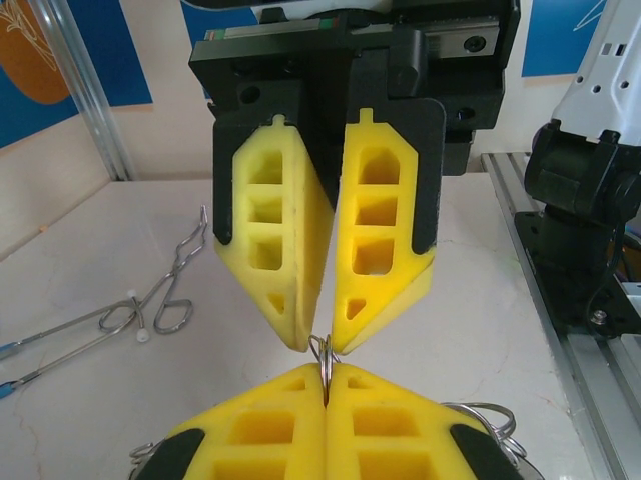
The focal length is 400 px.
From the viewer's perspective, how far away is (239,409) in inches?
2.80

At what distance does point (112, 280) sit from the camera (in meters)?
0.50

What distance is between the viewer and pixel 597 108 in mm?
316

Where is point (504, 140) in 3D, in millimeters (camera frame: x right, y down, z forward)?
(311, -168, 665)

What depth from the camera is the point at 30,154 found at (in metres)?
0.66

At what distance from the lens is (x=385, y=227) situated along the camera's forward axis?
0.10 m

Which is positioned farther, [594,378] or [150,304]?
[150,304]

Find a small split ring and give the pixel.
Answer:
[324,352]

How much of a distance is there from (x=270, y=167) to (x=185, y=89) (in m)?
0.70

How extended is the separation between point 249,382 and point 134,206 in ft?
1.49

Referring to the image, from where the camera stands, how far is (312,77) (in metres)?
0.12

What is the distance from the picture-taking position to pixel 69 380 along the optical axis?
369 mm

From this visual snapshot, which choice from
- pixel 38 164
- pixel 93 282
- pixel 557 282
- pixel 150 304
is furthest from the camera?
pixel 38 164

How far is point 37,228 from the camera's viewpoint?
2.185ft

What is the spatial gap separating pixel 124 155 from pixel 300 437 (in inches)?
34.97

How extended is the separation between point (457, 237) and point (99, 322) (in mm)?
426

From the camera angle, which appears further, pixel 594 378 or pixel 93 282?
pixel 93 282

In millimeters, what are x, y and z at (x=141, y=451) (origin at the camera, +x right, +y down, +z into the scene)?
(-139, 165, 303)
